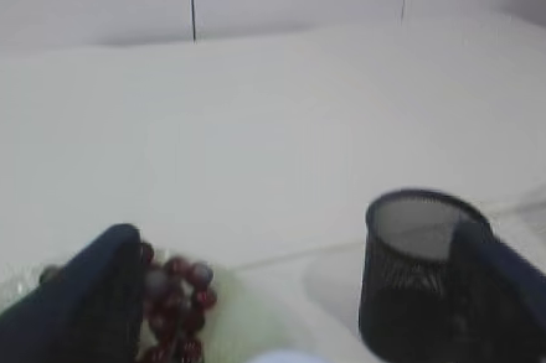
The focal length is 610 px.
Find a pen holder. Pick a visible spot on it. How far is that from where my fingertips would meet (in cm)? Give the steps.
Where the fingertips would meet: pixel (292, 263), depth ≈ 12.0 cm
Pen holder: pixel (412, 279), depth ≈ 39.8 cm
Forward = object depth - fingertip depth = 39.8 - 12.0 = 27.8 cm
Right of the fingertips ≈ 8.3 cm
Down from the fingertips ≈ 8.3 cm
Straight-line distance = √(forward² + right² + down²) = √(27.8² + 8.3² + 8.3²) = 30.2 cm
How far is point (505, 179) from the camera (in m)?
0.638
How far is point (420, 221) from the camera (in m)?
0.455
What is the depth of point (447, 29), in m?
1.038
